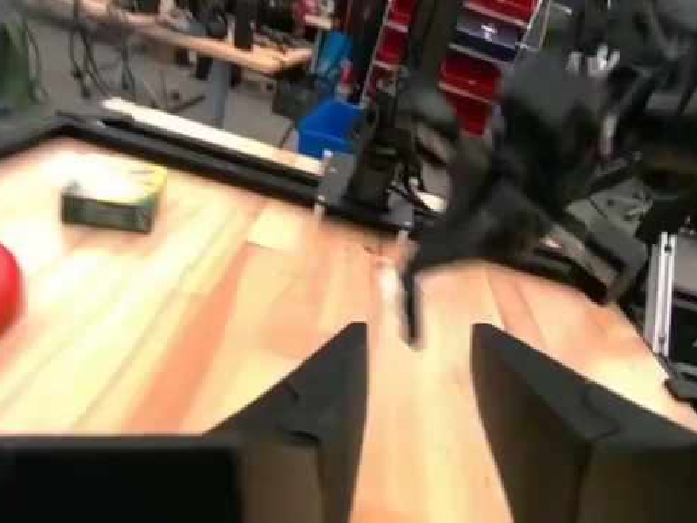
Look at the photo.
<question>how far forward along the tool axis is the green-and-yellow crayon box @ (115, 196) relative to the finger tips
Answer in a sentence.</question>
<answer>The gripper's remaining advance to be level with the green-and-yellow crayon box @ (115, 196) is 31.9 cm.</answer>
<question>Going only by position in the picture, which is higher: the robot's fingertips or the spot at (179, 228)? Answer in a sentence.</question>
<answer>The spot at (179, 228) is higher in the picture.</answer>
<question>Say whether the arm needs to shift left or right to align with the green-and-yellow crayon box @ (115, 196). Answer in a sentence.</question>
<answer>Relative to the end effector, the green-and-yellow crayon box @ (115, 196) falls on the left.</answer>
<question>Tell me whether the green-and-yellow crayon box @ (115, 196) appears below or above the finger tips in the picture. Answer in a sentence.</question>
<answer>The green-and-yellow crayon box @ (115, 196) appears above the finger tips in the picture.</answer>
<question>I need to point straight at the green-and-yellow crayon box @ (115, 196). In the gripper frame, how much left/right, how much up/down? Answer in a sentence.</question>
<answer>It's 25.0 cm to the left and 3.0 cm down in the gripper's frame.</answer>
